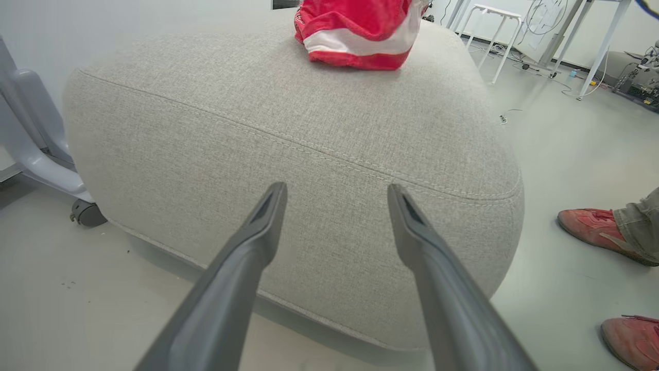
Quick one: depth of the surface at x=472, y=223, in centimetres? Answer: 19.9 centimetres
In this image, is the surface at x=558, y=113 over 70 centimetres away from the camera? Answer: yes
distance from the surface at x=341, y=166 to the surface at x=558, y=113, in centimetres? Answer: 193.2 centimetres
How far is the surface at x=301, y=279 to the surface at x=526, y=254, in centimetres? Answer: 60.6 centimetres
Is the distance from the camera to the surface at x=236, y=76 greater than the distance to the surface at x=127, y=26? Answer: no
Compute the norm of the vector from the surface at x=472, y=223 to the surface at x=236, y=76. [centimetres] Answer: 25.3 centimetres
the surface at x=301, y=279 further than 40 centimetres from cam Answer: no
